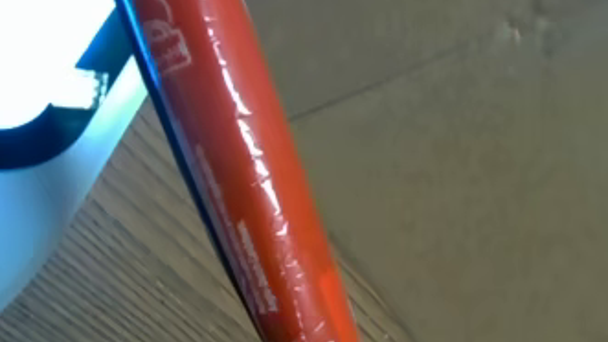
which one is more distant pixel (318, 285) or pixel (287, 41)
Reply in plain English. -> Pixel (287, 41).
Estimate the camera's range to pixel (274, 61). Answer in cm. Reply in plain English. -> It's about 23.6 cm away.
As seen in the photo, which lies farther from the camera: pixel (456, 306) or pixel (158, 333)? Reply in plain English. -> Pixel (456, 306) is further.
